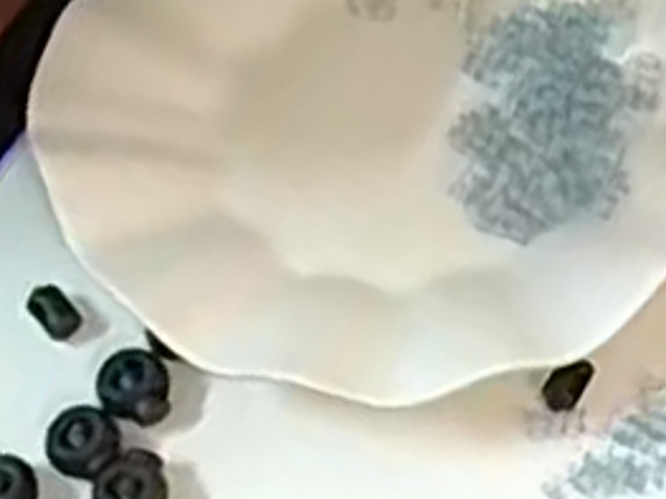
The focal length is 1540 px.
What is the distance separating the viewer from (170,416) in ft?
1.311

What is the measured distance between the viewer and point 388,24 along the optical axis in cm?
45.2

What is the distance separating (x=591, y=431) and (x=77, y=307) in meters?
0.139

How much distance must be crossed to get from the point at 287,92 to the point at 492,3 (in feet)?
0.218

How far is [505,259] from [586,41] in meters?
0.075

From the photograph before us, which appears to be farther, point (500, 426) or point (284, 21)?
point (284, 21)

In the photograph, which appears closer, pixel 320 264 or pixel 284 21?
pixel 320 264

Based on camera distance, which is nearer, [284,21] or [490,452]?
[490,452]

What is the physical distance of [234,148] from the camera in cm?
43.0

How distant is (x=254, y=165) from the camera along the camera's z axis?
0.428m

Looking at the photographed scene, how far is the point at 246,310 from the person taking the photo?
38.9cm

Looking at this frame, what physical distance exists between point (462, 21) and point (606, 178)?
0.075 m

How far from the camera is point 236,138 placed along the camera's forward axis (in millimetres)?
432

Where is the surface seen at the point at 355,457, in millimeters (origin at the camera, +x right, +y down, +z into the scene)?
(6, 52, 387)

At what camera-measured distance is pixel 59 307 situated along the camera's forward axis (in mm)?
414

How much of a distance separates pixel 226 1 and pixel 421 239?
99mm

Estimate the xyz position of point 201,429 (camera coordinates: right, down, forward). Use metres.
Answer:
(-0.033, 0.046, 0.400)

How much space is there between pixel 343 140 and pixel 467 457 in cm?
10.0

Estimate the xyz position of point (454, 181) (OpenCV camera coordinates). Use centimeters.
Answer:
(3.3, -1.9, 41.7)

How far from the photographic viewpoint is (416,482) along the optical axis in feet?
1.254

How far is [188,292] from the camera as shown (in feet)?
1.281
